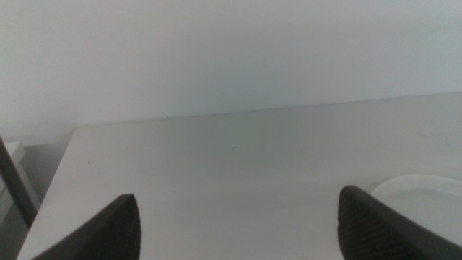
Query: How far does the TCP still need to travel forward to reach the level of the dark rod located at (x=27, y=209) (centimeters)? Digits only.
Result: 27.8
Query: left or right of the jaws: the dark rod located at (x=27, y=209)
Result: left
